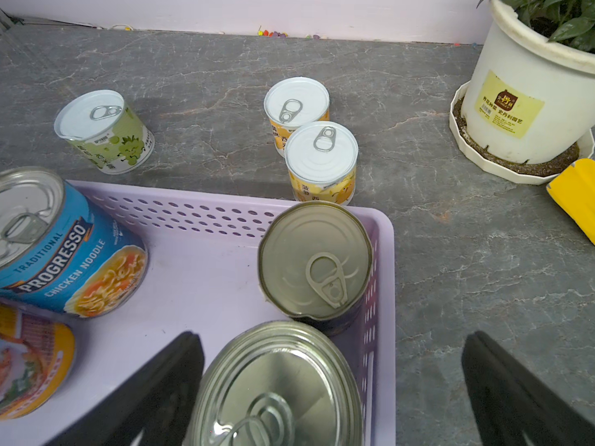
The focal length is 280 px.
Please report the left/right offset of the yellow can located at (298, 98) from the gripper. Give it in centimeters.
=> Left: 3.8 cm
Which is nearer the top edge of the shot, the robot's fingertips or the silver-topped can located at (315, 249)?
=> The silver-topped can located at (315, 249)
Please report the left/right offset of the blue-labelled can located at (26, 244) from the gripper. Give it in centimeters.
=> Left: 20.3 cm
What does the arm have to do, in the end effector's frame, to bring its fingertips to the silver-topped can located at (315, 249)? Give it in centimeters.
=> Left: 1.0 cm, down: 2.3 cm, forward: 8.3 cm
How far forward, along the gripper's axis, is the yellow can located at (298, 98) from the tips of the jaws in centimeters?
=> 27.0 cm
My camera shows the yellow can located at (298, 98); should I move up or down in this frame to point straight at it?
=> Up
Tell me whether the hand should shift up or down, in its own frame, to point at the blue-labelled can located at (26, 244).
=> Down
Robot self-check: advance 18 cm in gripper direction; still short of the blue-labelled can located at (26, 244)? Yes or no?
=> No
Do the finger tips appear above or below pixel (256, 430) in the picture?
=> Above
